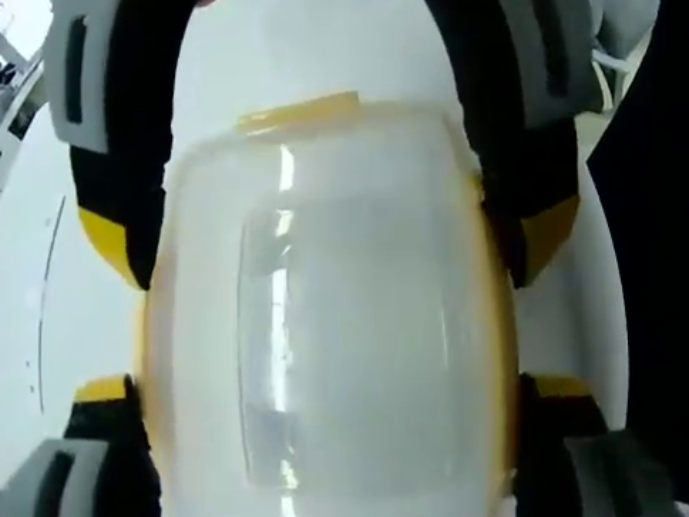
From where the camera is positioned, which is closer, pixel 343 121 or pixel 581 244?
pixel 581 244

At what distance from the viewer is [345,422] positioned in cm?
14.9

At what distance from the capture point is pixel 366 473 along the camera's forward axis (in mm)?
139

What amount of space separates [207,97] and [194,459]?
318mm

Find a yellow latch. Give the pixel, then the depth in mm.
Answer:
(298, 113), 213 mm

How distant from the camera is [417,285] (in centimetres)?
16.5

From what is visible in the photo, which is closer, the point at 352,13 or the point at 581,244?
the point at 581,244

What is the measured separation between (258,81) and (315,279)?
0.20m

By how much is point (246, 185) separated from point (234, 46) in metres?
0.22

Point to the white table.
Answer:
(56, 312)

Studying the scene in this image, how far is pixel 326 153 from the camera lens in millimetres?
200

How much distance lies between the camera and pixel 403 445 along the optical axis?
0.14 meters

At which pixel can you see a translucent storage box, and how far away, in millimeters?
(340, 326), 166 millimeters

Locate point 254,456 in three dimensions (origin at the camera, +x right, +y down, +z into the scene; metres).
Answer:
(-0.054, 0.124, 0.151)

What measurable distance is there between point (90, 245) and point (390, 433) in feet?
1.03

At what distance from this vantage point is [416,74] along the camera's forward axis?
0.21 m

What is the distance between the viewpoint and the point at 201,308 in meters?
0.18

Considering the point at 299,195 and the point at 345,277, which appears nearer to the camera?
the point at 345,277

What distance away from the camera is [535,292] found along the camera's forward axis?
15.0 centimetres

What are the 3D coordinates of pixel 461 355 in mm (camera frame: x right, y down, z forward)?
(63, 52, 147)
